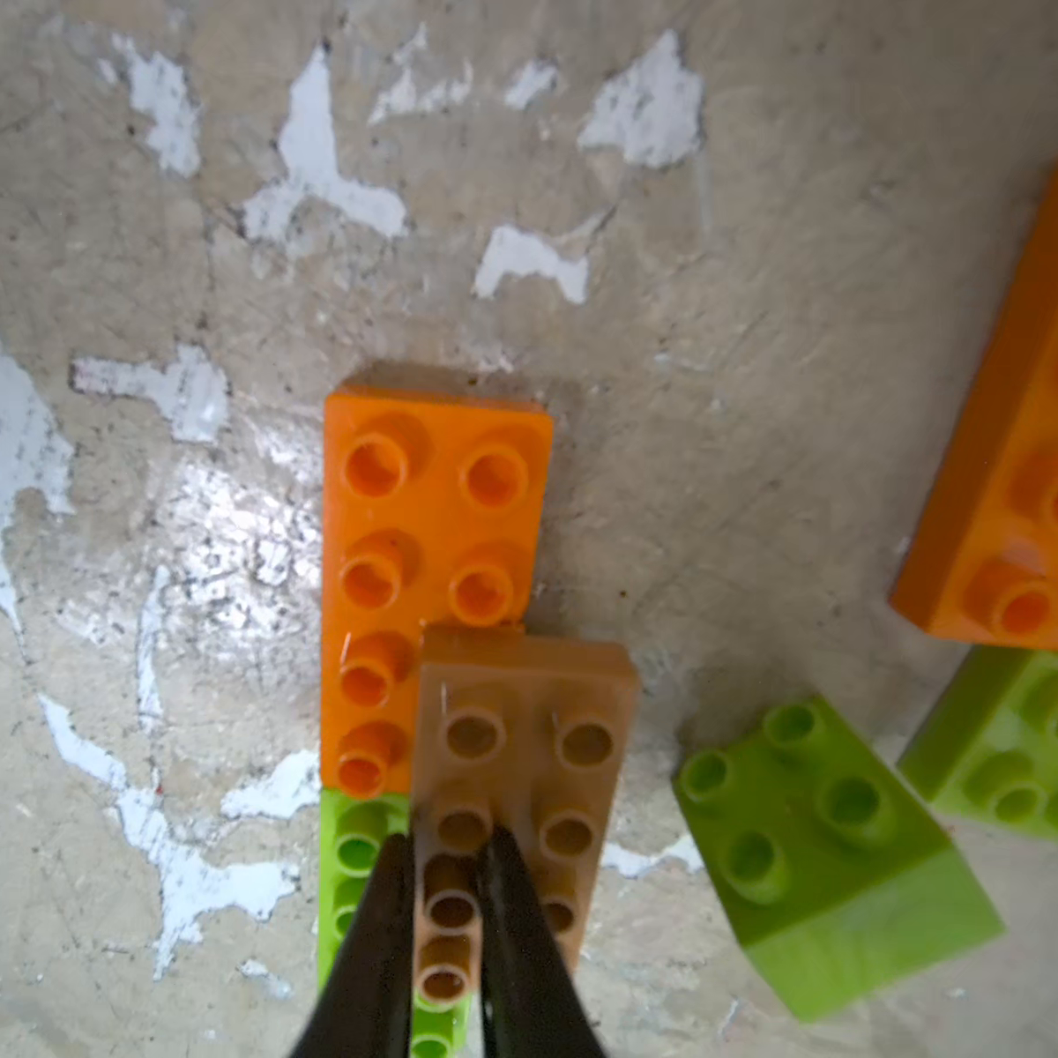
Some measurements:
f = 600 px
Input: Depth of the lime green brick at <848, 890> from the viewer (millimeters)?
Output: Roughly 81 millimeters.
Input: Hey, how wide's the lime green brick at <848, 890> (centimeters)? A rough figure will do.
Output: Probably around 3 centimeters.
